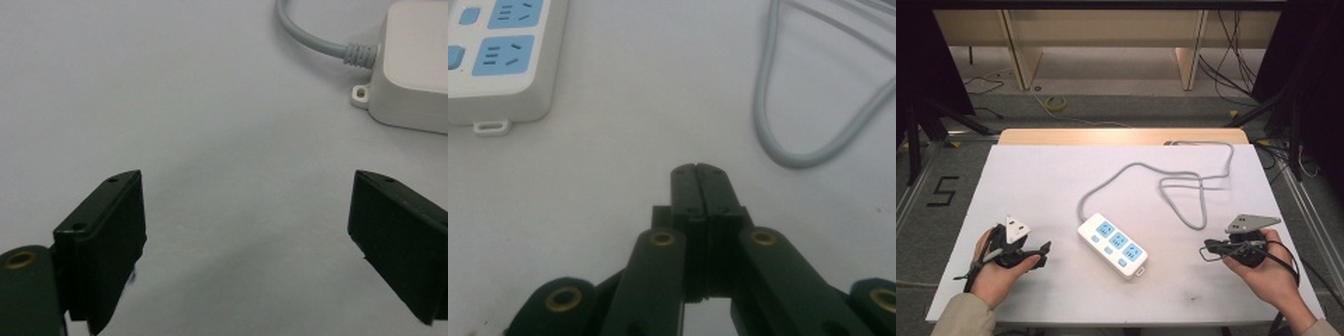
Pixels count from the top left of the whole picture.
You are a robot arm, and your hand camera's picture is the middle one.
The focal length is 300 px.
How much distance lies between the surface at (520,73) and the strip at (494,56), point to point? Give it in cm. I'd say 2.4 centimeters.
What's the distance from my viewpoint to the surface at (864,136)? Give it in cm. 19.0 centimeters, roughly.
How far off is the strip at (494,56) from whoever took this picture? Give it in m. That's 0.187 meters.
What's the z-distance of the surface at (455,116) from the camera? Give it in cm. That's 18.6 centimeters.
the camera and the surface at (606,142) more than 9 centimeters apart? Yes.
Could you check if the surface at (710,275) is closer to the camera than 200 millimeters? Yes.
